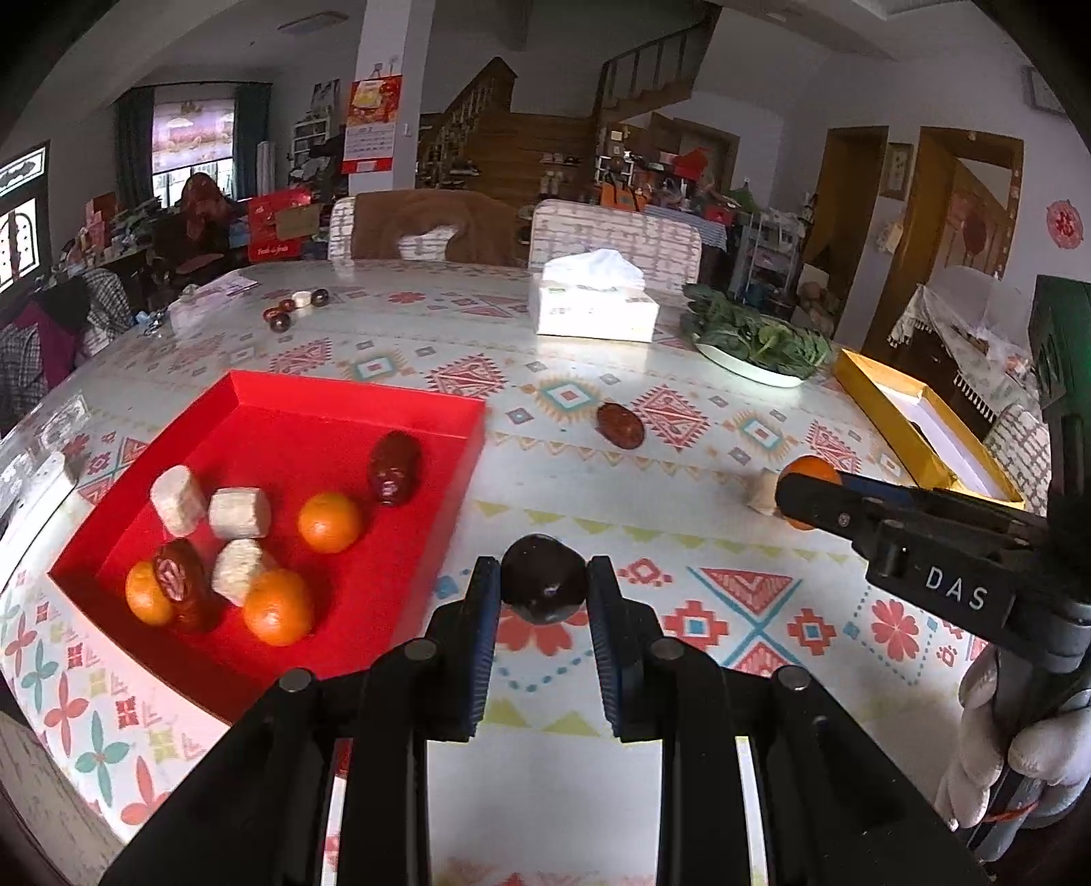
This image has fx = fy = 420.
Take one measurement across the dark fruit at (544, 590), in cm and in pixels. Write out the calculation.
True size ≈ 2.7 cm
Endpoints: (544, 534), (544, 624)
Size in the image = 624 - 534 = 90 px
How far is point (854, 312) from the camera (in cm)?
232.2
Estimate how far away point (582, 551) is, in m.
0.229
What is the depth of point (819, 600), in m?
0.211
